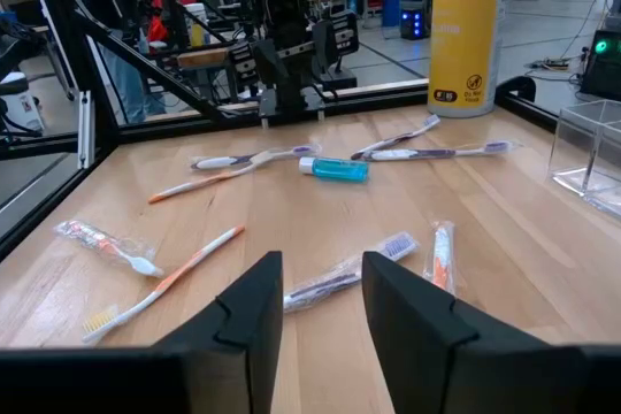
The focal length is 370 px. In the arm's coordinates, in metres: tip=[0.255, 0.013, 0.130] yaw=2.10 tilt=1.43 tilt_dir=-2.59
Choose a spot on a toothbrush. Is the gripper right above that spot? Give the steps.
Toothbrush: pixel (100, 323)
Going straight down, the gripper lands: below the image
Error right in the image ≈ -0.191 m
Error up in the image ≈ 0.136 m
Image right, in the arm's axes = (cos(yaw), sin(yaw)) = (cos(2.10), sin(2.10)) = (-0.505, 0.863)
Image up, in the arm's axes = (-sin(yaw), cos(yaw)) = (-0.863, -0.505)
Move = error right × image right + error up × image up = -0.191 × (-0.505, 0.863) + 0.136 × (-0.863, -0.505) = (-0.021, -0.234) m
Goal = tip + move = (0.255, 0.013) + (-0.021, -0.234) = (0.234, -0.221) m
Length of the move = √((-0.021)² + (-0.234)²) = 0.235 m
Lined up (within 0.02 m)? 0.235 ≥ 0.02, so no
